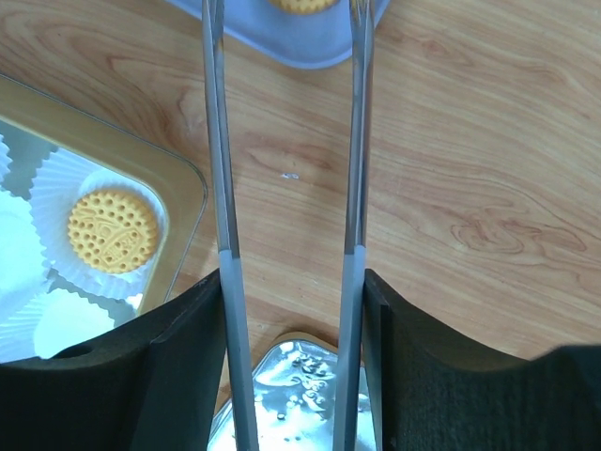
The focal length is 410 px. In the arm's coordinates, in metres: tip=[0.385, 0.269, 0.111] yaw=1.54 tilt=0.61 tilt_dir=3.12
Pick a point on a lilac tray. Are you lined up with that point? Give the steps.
Lilac tray: pixel (307, 41)
Spot straight below the gripper: (302, 218)
Offset right in the picture ≈ 0.003 m
Offset up in the picture ≈ 0.094 m
Picture right, in the arm's axes = (cos(yaw), sin(yaw)) = (cos(1.54), sin(1.54)) = (0.031, 1.000)
Picture up, in the arm's axes = (-sin(yaw), cos(yaw)) = (-1.000, 0.031)
Move = offset right × picture right + offset up × picture up = 0.003 × (0.031, 1.000) + 0.094 × (-1.000, 0.031) = (-0.094, 0.006) m
New position = tip + move = (0.385, 0.269) + (-0.094, 0.006) = (0.291, 0.275) m
Length of the move = √((-0.094)² + 0.006²) = 0.094 m
Lined up (within 0.02 m)? 0.094 ≥ 0.02, so no
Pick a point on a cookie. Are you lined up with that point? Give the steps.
Cookie: pixel (114, 227)
Spot straight below the gripper: (302, 218)
Offset right in the picture ≈ -0.102 m
Offset up in the picture ≈ -0.001 m
Picture right, in the arm's axes = (cos(yaw), sin(yaw)) = (cos(1.54), sin(1.54)) = (0.031, 1.000)
Picture up, in the arm's axes = (-sin(yaw), cos(yaw)) = (-1.000, 0.031)
Move = offset right × picture right + offset up × picture up = -0.102 × (0.031, 1.000) + (-0.001) × (-1.000, 0.031) = (-0.002, -0.102) m
New position = tip + move = (0.385, 0.269) + (-0.002, -0.102) = (0.383, 0.167) m
Length of the move = √((-0.002)² + (-0.102)²) = 0.102 m
Lined up (within 0.02 m)? 0.102 ≥ 0.02, so no
